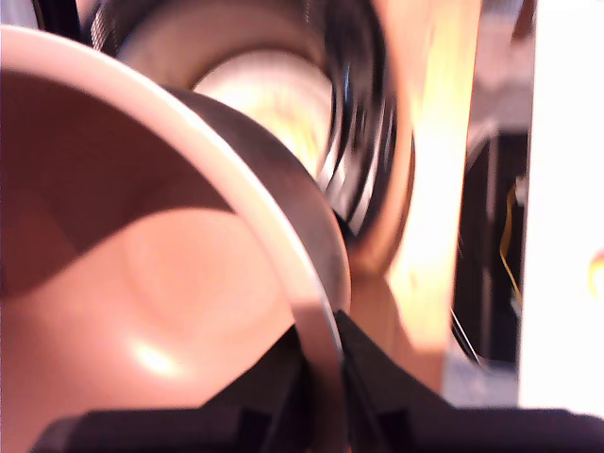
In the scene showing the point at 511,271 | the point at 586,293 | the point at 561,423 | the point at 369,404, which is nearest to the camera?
the point at 561,423

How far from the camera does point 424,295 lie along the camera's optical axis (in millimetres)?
380

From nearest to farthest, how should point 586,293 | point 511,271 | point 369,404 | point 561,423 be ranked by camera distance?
point 561,423
point 369,404
point 586,293
point 511,271

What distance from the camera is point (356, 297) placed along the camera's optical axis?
0.394 m

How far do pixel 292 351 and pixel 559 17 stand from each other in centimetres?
38.0

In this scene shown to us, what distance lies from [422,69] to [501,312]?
2.101ft

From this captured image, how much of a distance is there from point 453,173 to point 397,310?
131 millimetres

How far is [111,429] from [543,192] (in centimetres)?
37.1

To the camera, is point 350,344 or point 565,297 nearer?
point 350,344

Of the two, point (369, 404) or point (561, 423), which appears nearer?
point (561, 423)

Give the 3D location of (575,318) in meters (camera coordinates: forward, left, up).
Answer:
(0.334, -0.210, -0.073)

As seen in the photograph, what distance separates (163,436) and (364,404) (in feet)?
0.137

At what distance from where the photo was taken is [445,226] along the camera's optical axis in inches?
14.87

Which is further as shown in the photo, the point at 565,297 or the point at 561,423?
the point at 565,297

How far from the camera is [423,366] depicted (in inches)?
14.86

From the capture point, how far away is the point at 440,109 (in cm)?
38.2

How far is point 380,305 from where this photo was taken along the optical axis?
0.389m

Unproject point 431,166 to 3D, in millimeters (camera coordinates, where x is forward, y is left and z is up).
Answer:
(382, -113, 52)

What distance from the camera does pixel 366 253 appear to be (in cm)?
39.2

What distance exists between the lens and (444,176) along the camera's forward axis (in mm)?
379

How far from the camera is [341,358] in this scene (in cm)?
10.3

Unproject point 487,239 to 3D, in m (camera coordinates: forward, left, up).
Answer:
(0.879, -0.373, -0.030)

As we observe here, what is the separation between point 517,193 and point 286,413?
0.903 metres
